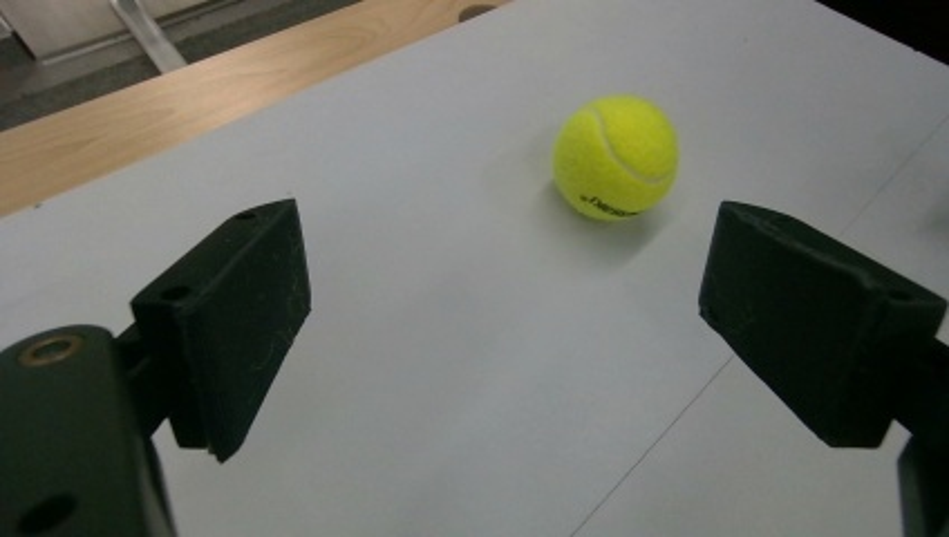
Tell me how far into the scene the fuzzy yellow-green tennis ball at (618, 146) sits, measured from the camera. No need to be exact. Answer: 23 centimetres.
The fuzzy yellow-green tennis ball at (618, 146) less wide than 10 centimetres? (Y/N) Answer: Y.
